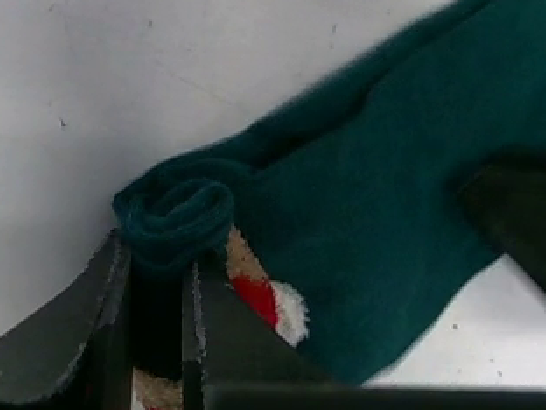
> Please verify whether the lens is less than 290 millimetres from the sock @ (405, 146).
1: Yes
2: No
1
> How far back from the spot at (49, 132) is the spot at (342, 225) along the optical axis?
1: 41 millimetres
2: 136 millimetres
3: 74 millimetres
1
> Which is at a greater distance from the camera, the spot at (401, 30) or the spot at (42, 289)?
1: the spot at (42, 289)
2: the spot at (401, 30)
2
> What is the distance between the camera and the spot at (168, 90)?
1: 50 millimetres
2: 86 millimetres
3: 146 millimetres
3
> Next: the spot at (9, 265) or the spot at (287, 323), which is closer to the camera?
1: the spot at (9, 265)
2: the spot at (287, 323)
1
